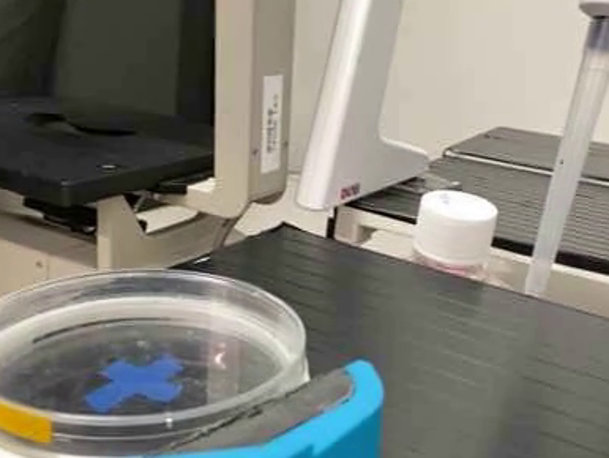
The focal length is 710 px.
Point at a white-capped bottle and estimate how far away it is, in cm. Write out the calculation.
Position in the image: (453, 225)
Edge pixels: (416, 221), (491, 240)
Span in the image = sqrt((491 - 416)**2 + (240 - 221)**2) = 77 px
Actual span ~ 3.9 cm
Depth = focal length * actual span / span in the image = 710 * 3.9 / 77 = 36.0 cm
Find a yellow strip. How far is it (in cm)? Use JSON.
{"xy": [0, 409], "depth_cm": 17.4}
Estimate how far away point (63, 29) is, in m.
0.873
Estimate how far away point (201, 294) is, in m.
0.248
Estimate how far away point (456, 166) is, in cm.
62.2
